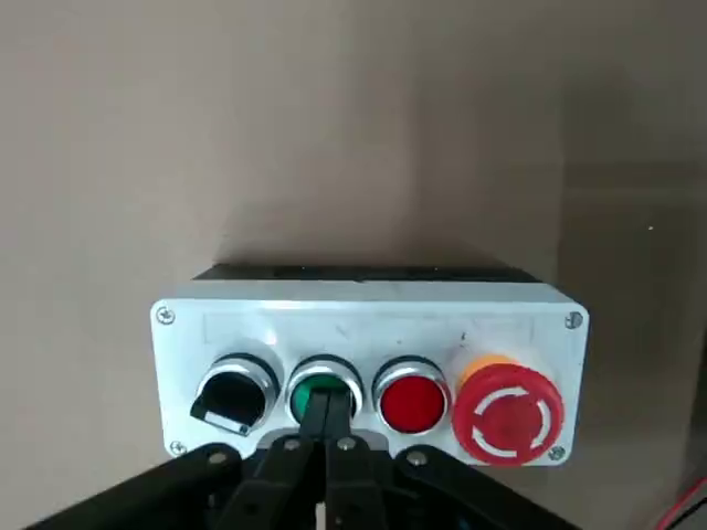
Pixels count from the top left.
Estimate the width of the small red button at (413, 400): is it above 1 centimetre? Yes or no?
Yes.

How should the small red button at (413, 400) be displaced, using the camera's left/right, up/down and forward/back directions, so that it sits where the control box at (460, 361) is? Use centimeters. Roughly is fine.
Right by 2 centimetres, then up by 1 centimetre, then forward by 1 centimetre.

